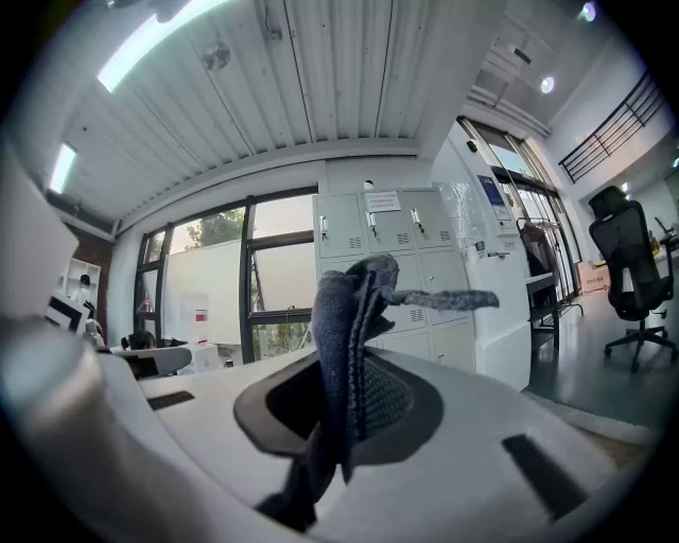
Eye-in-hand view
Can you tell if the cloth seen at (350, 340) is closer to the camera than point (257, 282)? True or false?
True
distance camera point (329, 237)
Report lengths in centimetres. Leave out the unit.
93.3
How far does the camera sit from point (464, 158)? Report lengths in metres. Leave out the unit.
1.591
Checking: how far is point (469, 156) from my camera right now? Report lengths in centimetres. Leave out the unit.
159.9
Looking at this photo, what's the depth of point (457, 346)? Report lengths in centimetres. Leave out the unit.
74.7
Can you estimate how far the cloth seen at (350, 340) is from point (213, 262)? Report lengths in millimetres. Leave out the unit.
2297
